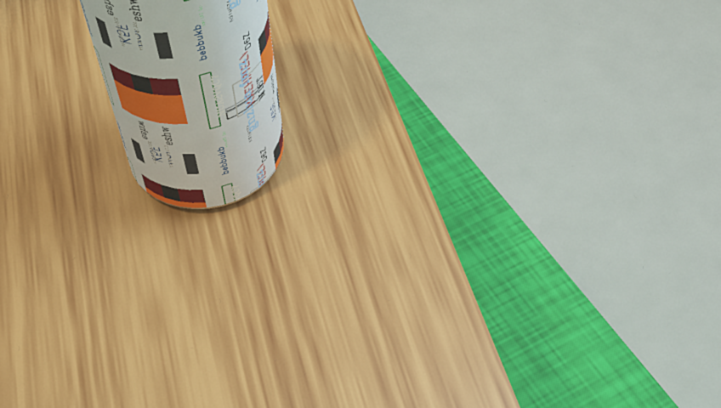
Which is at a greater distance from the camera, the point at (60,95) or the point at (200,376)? The point at (60,95).
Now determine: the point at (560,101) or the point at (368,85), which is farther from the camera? The point at (560,101).
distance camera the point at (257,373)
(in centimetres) 37.7 centimetres.
